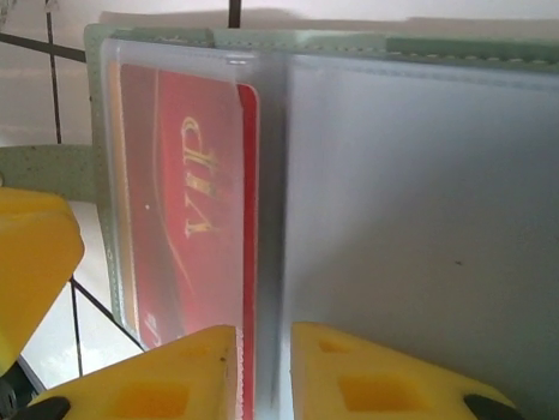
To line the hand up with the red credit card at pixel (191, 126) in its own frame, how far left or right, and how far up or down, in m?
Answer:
0.016m left / 0.036m up
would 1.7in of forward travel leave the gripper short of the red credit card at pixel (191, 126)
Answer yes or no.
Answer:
no
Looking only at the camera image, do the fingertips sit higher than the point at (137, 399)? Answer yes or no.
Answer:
yes
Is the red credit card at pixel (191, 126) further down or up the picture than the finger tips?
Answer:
up
